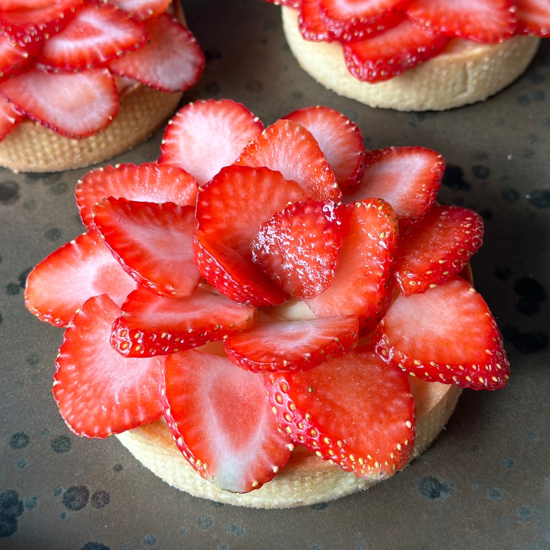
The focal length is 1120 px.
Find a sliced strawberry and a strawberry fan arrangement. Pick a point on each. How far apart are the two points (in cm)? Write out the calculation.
Sliced strawberry: pixel (348, 412), depth ~ 23.0 cm
Strawberry fan arrangement: pixel (266, 295), depth ~ 23.2 cm
Gap across the image ~ 2.9 cm
Depth gap = 23.2 - 23.0 = 0.2 cm
Straight-line distance = sqrt(gap across the image**2 + depth gap**2) = sqrt(2.9**2 + 0.2**2) = 2.9 cm
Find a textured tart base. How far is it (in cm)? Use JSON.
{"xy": [301, 462], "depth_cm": 24.1}
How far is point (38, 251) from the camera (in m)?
0.310
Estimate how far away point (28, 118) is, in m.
0.303
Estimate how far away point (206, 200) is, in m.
0.236
